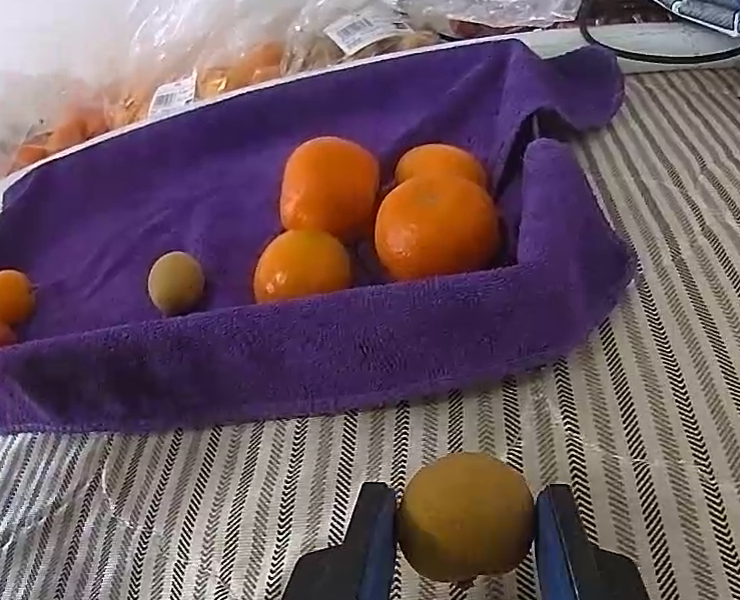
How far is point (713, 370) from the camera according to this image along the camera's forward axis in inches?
6.00

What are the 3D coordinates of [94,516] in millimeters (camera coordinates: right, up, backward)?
(-93, -69, -182)

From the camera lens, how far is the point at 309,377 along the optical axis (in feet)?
0.58

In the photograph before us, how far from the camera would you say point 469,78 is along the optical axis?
29.5 cm

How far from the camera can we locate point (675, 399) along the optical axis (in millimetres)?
150

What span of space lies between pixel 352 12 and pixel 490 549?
15.15 inches

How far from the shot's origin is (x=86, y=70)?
521 millimetres

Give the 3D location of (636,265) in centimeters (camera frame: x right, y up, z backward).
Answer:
(8.7, 1.2, -19.1)

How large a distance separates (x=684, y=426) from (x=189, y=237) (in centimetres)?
23.3

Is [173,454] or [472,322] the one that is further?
[173,454]

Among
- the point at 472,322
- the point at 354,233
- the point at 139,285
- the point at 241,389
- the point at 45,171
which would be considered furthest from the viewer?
the point at 45,171

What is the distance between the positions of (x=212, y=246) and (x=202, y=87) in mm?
206

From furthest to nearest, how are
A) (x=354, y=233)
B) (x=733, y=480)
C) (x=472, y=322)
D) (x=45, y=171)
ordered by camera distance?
(x=45, y=171), (x=354, y=233), (x=472, y=322), (x=733, y=480)

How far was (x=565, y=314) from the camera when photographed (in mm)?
160

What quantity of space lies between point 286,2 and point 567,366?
0.39 m

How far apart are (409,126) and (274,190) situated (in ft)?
0.23

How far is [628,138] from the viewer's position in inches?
10.40

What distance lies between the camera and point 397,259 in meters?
0.19

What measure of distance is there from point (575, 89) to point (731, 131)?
79 millimetres

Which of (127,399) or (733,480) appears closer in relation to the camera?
(733,480)

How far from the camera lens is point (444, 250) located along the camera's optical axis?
7.26 inches

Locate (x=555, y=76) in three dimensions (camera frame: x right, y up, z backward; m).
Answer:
(0.087, 0.111, -0.280)
